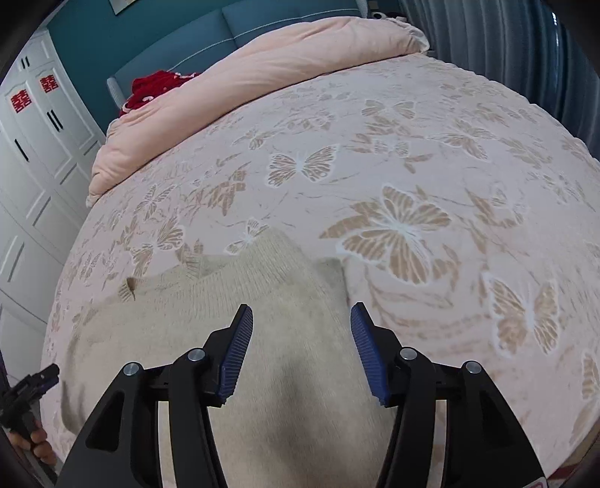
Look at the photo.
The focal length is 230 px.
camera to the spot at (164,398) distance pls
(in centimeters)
I'd estimate 6.1 centimeters.
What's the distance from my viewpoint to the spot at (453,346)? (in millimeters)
Roughly 158 millimeters from the viewpoint.
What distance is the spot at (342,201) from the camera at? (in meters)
Its depth is about 0.292 meters.
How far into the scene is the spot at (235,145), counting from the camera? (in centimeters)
It's 49.8 centimeters away.
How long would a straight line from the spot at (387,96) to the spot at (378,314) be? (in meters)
I'd say 0.559 meters.
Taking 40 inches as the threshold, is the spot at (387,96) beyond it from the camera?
No
